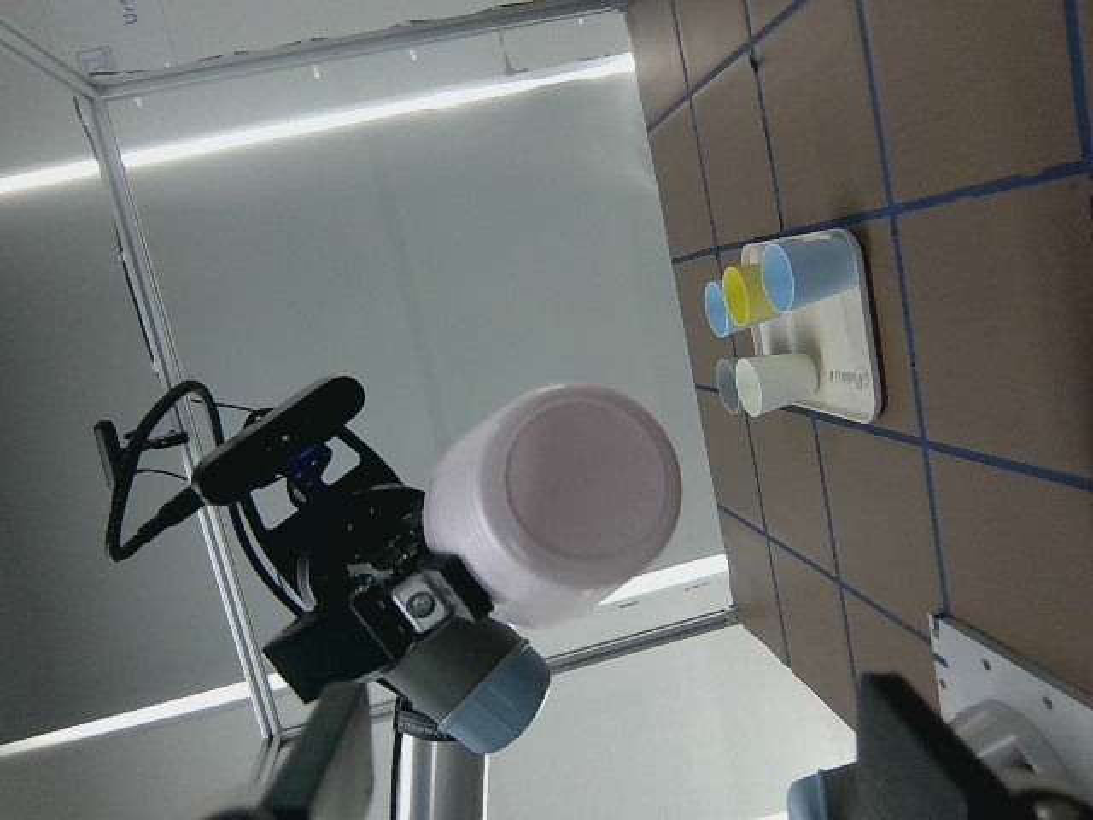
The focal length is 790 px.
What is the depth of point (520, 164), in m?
1.89
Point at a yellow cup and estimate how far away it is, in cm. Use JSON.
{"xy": [745, 294], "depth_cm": 96.9}
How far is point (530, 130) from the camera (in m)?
1.88
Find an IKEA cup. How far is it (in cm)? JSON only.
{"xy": [772, 383], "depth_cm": 99.9}
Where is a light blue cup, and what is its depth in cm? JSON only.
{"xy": [806, 272], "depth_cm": 83.3}
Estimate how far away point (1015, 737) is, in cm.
72.5
